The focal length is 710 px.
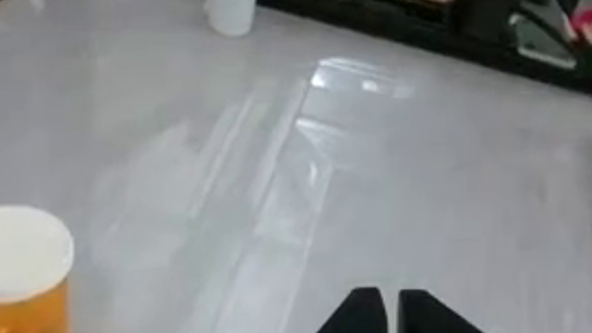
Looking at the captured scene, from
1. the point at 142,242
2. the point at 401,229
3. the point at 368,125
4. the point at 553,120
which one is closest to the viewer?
the point at 142,242

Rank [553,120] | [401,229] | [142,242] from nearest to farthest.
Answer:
[142,242] → [401,229] → [553,120]

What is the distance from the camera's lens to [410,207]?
41.6 cm

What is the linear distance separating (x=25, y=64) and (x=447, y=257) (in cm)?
29.6

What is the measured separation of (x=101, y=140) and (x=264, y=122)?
4.08 inches

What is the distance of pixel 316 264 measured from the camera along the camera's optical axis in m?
0.36

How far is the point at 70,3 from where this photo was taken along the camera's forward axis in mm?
552

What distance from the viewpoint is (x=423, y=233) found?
15.69 inches

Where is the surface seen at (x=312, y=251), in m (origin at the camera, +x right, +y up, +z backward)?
(0.009, -0.045, -0.371)

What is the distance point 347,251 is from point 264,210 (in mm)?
52

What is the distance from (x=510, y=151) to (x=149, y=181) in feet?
0.82

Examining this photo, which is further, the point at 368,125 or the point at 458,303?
the point at 368,125

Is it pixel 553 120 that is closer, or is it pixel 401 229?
pixel 401 229

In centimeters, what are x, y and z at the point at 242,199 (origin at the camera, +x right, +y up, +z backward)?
(-2.9, -1.9, -39.7)

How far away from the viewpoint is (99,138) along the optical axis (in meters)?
0.42

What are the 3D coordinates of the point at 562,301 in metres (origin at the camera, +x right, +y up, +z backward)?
(0.145, -0.073, -0.371)

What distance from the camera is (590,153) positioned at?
0.51 m

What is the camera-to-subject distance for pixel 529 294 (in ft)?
1.22

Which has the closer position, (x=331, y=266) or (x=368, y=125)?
(x=331, y=266)

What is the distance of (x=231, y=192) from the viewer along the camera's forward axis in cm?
39.9

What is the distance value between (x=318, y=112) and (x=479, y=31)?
192 mm

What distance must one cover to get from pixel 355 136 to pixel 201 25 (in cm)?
17.0

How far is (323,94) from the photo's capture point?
0.51 m
